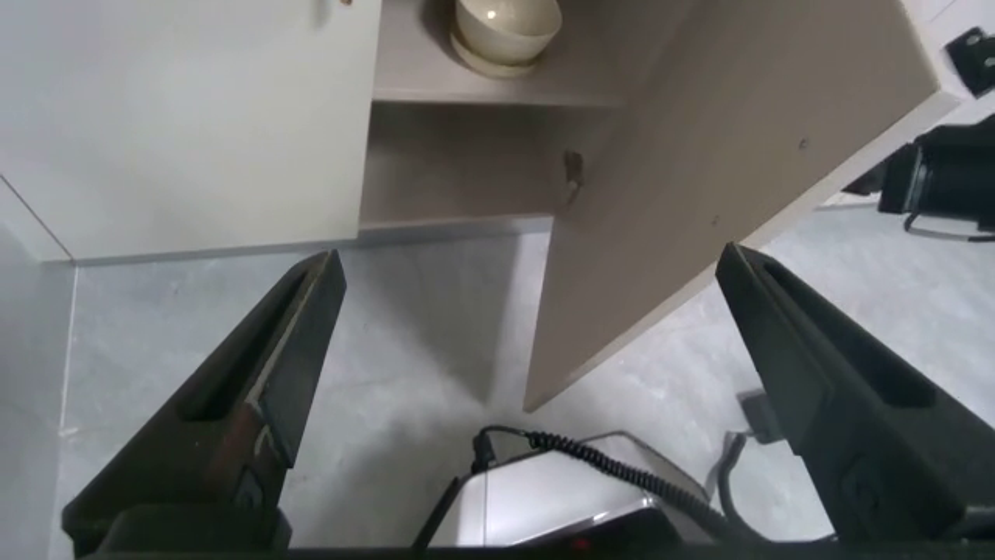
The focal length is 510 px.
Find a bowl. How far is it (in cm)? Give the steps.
Pixel: (520, 38)
Edges: (460, 32), (557, 32)
Apparent size = 557 - 460 = 97 px
Real size ~ 12.8 cm
Distance from the camera = focal length * real size / apparent size = 510 * 12.8 / 97 = 67.3 cm
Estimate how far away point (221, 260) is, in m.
0.892
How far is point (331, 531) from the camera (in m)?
0.765
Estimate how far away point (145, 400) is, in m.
0.766
